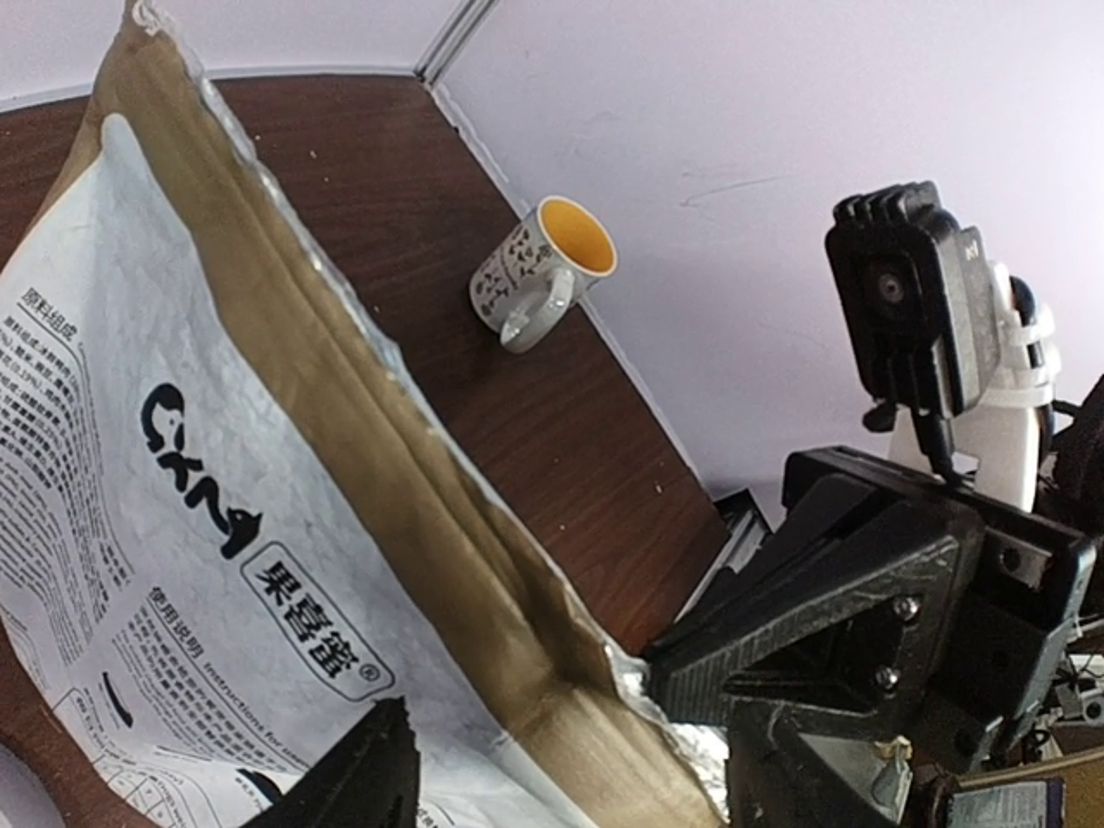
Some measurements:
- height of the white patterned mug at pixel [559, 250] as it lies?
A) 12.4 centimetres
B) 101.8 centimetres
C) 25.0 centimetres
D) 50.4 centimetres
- A
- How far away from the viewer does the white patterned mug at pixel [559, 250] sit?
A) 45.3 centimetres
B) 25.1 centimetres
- A
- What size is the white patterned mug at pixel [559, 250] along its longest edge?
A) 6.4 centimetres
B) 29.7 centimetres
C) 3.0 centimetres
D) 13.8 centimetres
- D
